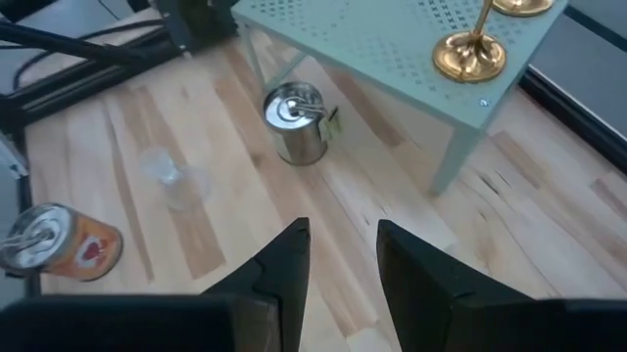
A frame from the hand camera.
Prompt: After turning this image 90 degrees to the right, is the gold candlestick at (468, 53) in the bottom or top half?
Response: Bottom

Prompt: Viewed in portrait after a clockwise quarter-turn, does the orange tin at (62, 243) lie toward the bottom or top?
Response: Top

